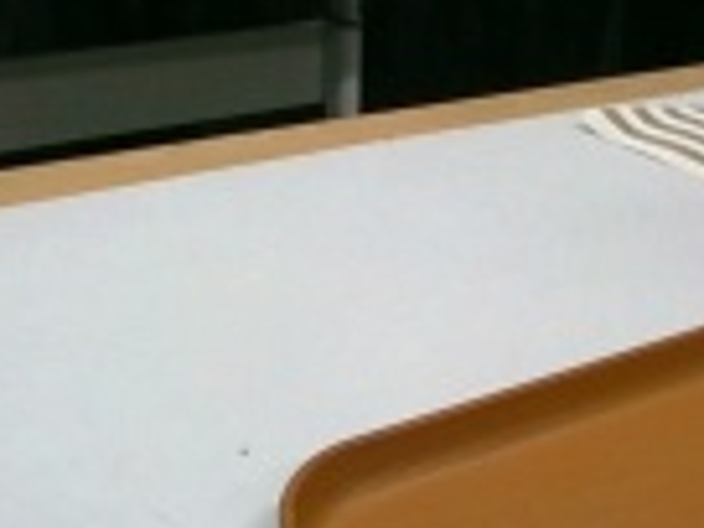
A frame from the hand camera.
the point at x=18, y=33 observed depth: 73.8 in
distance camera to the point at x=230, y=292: 15.5 in
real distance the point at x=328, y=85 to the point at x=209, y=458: 62.9 in
